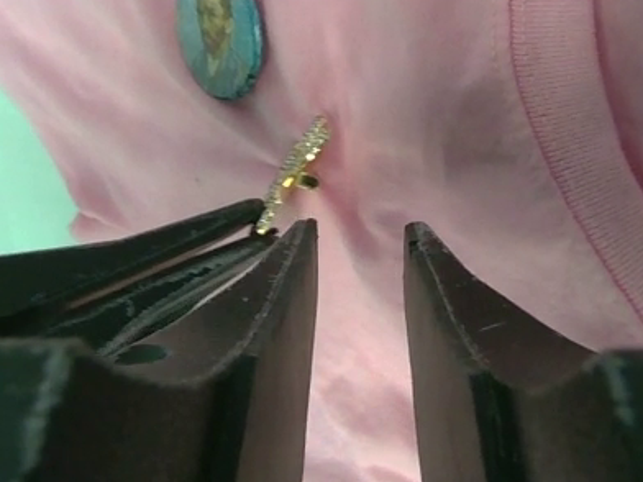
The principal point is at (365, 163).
Quick one: the round portrait badge relative to the gripper fingertips, in millimetres, axes x right, y up, z backward? -> -43, 62, -44
What would the coordinates of the small gold brooch be in the camera's reference frame (x right, y up, z backward), in millimetres? -> -20, -3, -186
